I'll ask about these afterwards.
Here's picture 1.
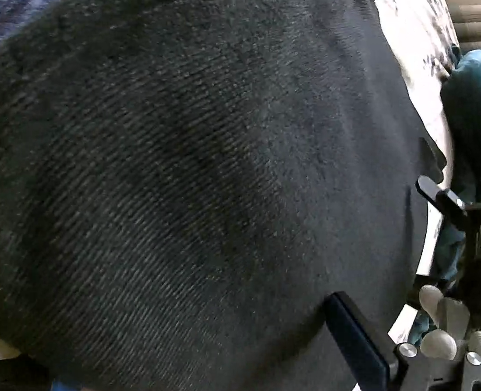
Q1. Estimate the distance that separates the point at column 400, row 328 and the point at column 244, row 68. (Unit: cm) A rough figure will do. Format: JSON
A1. {"result_cm": 45}

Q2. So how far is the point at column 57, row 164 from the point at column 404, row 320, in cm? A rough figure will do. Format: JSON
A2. {"result_cm": 48}

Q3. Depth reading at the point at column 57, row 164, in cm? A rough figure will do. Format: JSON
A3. {"result_cm": 6}

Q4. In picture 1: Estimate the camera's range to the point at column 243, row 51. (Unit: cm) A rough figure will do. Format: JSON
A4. {"result_cm": 10}

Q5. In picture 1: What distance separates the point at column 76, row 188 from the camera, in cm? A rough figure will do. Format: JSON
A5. {"result_cm": 6}

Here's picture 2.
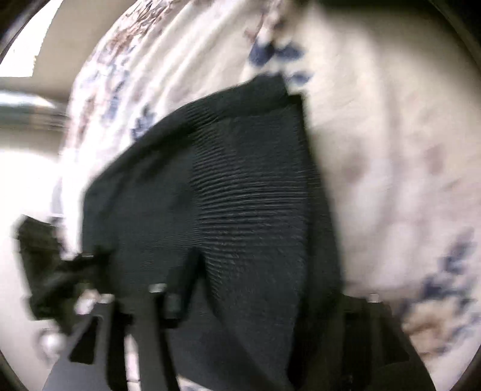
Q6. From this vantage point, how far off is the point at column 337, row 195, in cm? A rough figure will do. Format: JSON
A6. {"result_cm": 13}

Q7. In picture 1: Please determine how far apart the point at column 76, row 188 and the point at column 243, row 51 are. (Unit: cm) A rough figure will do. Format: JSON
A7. {"result_cm": 8}

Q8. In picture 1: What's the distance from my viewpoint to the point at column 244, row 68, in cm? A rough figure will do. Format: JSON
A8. {"result_cm": 10}

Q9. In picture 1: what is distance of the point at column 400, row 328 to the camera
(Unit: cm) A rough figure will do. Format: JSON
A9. {"result_cm": 34}

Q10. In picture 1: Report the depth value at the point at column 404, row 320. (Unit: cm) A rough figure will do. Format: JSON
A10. {"result_cm": 35}

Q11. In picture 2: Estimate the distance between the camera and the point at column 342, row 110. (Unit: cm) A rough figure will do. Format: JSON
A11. {"result_cm": 12}

